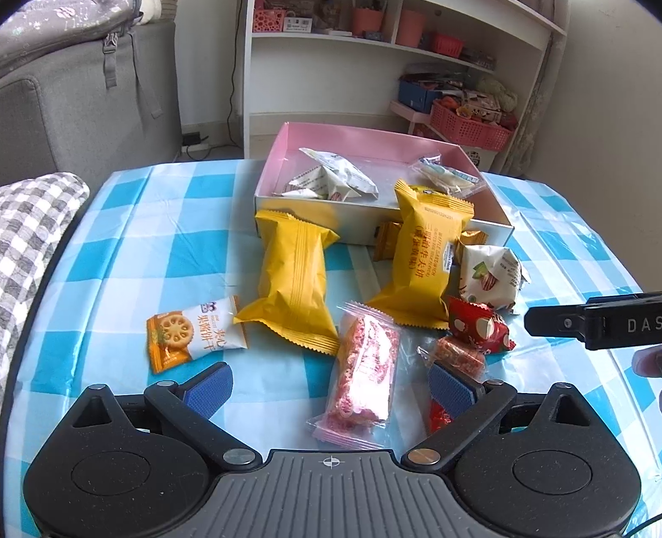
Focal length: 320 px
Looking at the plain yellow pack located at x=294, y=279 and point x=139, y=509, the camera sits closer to point x=139, y=509.
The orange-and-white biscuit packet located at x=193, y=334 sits 198 millimetres from the camera.
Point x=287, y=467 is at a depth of 55 millimetres.
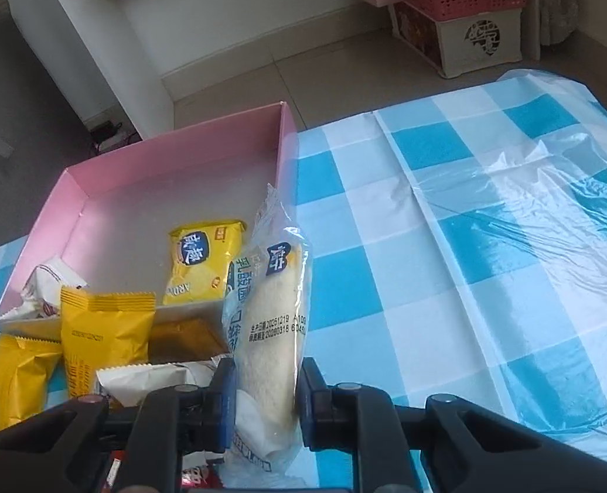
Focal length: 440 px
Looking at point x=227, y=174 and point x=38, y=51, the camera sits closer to point x=227, y=174.
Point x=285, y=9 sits 1136 millimetres from the camera.
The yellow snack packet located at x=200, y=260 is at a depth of 292 millimetres.
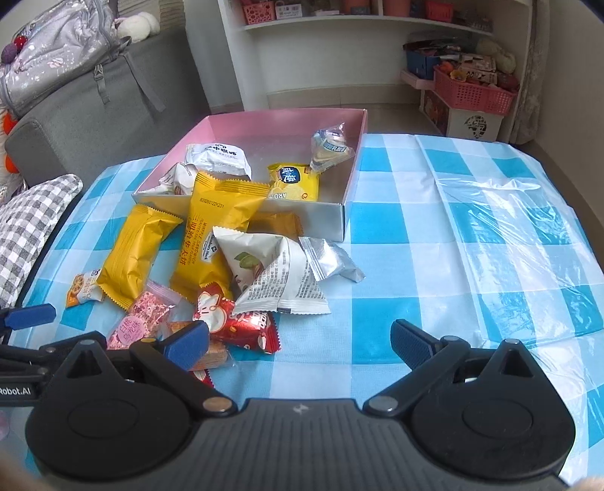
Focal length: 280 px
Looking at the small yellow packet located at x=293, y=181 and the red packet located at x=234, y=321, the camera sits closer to the red packet.
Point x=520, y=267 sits 211 millimetres from the camera.
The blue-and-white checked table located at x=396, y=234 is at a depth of 255 millimetres.
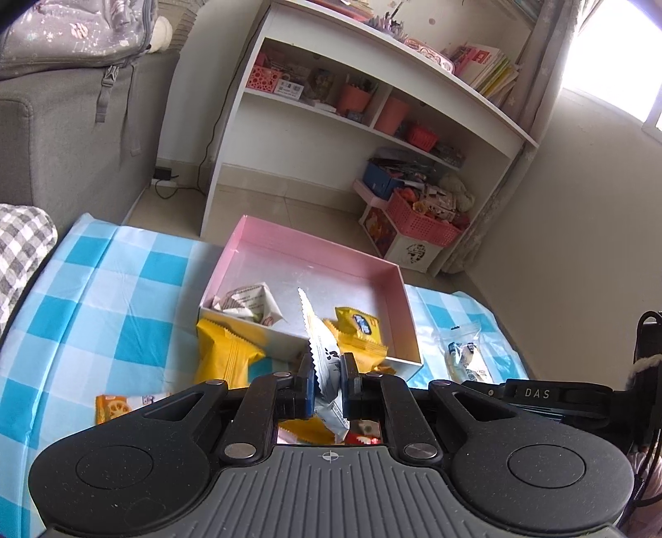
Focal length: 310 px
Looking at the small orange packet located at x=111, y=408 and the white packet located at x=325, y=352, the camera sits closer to the white packet.
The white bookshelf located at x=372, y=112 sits 995 millimetres from the camera.
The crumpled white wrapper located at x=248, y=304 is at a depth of 312 millimetres.
